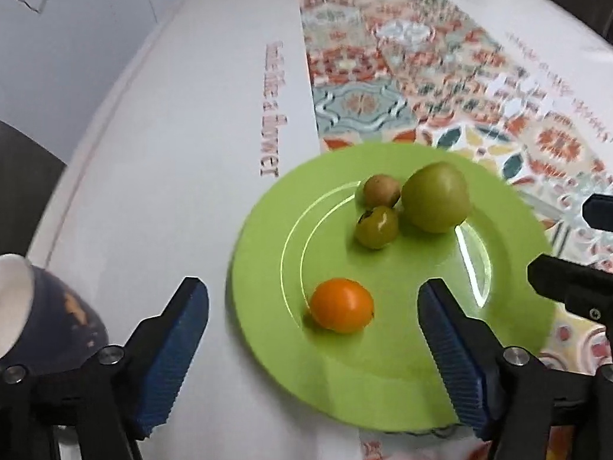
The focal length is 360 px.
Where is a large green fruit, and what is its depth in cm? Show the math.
Location: (436, 202)
Opposite edges: (427, 165), (444, 232)
Size in pixels = sqrt((444 - 427)^2 + (232 - 165)^2) = 69 px
Physical size: about 4.6 cm
Depth = focal length * physical size / size in pixels = 360 * 4.6 / 69 = 24.0 cm
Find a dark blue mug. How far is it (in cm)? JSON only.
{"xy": [19, 315], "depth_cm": 14.6}
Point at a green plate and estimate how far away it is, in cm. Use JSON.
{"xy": [377, 376], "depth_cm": 18.5}
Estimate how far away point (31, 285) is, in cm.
15.7
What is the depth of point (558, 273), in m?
0.121
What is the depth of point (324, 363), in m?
0.192
